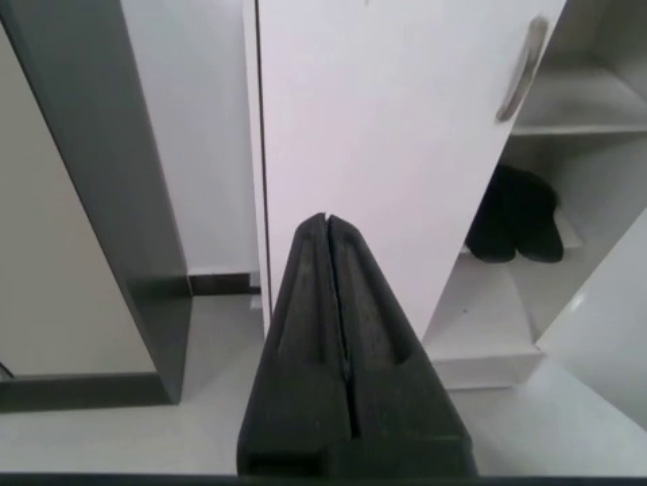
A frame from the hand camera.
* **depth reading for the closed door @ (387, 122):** 40 cm
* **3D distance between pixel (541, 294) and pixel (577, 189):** 19 cm
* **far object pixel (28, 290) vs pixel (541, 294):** Pixel (541, 294)
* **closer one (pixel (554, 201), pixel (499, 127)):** Pixel (499, 127)
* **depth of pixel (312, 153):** 42 cm
